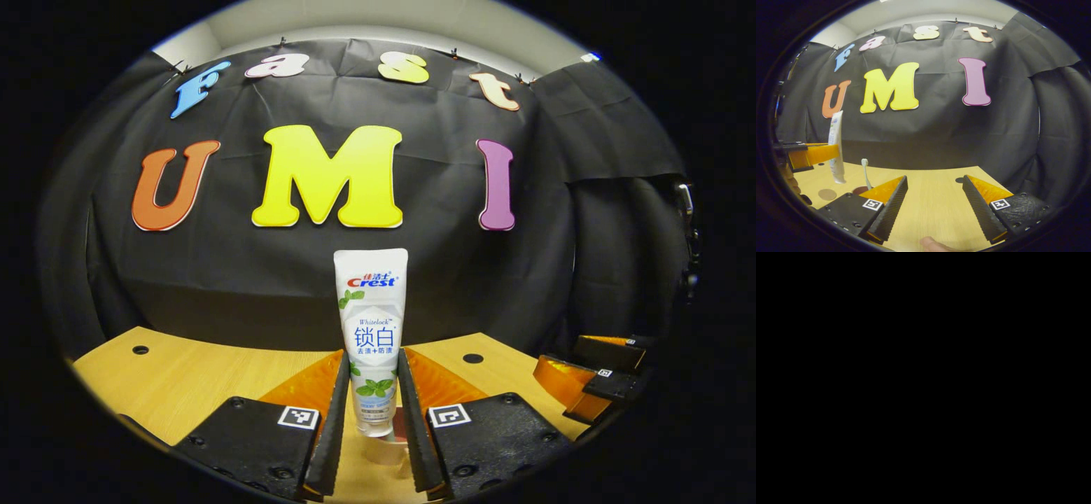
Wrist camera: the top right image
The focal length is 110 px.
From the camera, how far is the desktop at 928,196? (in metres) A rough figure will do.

The depth is 0.31 metres.

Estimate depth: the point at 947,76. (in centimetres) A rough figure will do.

Estimated at 50 centimetres.

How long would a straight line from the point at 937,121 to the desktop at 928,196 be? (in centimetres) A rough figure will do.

Just about 36 centimetres.

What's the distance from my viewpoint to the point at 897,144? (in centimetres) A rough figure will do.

Around 55 centimetres.

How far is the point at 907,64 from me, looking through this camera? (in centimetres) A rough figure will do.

Estimated at 54 centimetres.

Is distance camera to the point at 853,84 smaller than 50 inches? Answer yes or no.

Yes.

